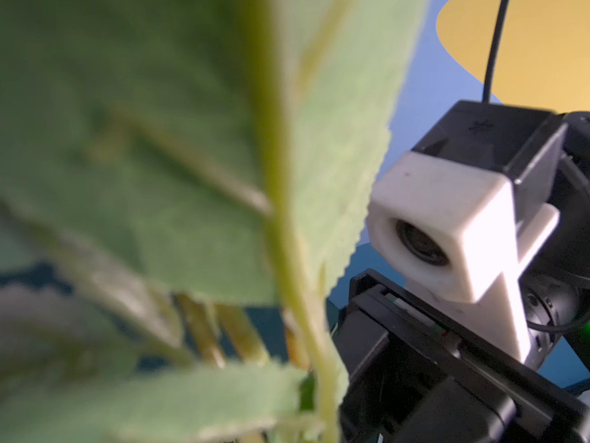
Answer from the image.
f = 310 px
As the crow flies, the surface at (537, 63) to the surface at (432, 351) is 555 mm.
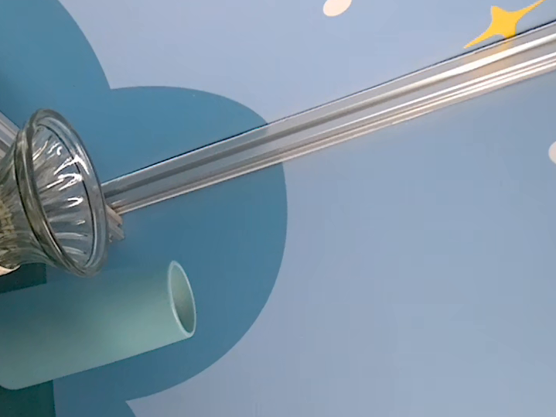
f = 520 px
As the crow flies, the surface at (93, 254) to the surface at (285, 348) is 346 mm.
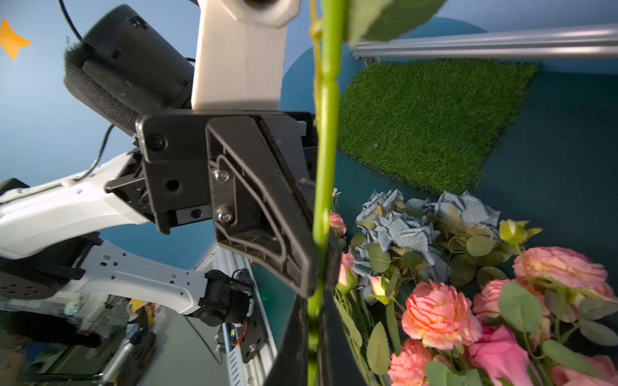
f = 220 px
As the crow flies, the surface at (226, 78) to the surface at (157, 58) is 83 mm.
